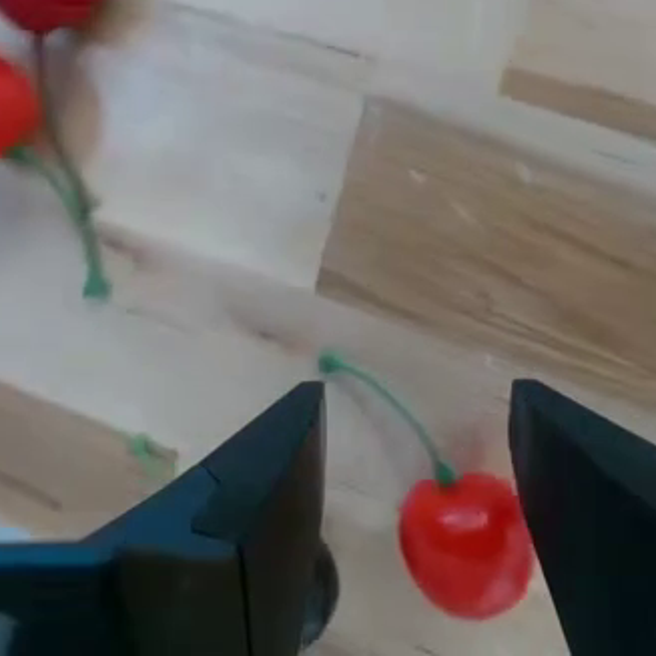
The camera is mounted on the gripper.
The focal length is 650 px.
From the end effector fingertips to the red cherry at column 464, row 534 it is 0.028 m.
